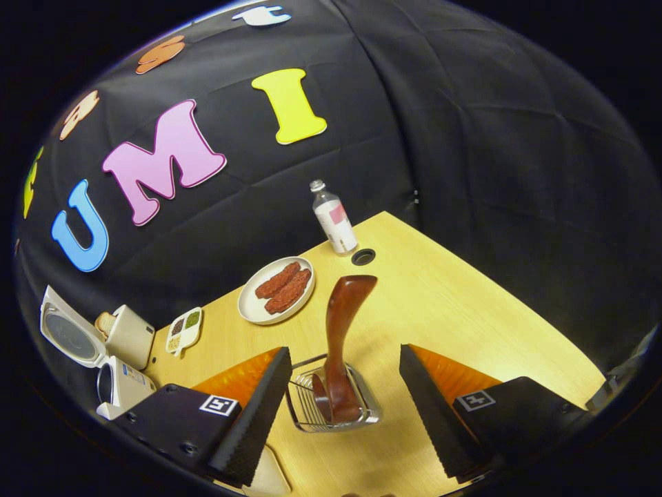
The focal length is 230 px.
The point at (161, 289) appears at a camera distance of 582 mm.
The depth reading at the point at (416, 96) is 517 mm.
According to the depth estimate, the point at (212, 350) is 401 mm from the camera.
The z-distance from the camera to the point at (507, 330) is 209 mm.
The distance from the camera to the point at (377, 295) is 373 mm.
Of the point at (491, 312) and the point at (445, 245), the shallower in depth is the point at (491, 312).
